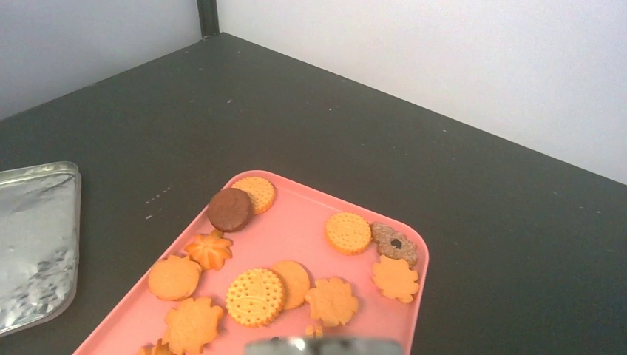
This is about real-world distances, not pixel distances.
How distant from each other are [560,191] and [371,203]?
25.4 centimetres

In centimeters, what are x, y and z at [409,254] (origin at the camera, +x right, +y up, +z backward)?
(9.5, -7.2, -30.4)

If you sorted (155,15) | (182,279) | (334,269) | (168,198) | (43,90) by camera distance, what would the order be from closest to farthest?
(182,279)
(334,269)
(168,198)
(43,90)
(155,15)

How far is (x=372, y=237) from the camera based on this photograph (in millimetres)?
320

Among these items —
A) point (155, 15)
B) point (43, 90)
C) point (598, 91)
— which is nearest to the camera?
point (598, 91)

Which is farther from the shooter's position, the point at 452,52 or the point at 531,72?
the point at 452,52

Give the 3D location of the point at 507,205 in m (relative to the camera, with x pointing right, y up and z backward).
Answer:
(0.235, -0.032, -0.378)

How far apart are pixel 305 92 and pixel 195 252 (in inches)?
12.82

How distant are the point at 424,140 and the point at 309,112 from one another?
0.173 meters

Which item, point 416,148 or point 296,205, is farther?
point 416,148

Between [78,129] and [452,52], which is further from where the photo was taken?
[452,52]

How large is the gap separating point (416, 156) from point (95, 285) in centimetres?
38.2

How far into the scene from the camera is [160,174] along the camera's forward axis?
367mm

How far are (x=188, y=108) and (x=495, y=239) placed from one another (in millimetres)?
429

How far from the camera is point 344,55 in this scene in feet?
1.873

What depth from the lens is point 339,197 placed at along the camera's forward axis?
0.364m

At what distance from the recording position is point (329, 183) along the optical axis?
0.380 metres

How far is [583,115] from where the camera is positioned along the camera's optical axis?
1.394ft

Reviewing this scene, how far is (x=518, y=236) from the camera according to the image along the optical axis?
346mm

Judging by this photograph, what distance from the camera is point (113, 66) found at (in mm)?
572

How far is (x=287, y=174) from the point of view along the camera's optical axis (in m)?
0.383

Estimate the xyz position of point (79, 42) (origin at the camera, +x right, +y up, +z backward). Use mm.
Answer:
(-371, 219, -509)

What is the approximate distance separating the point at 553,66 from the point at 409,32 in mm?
197
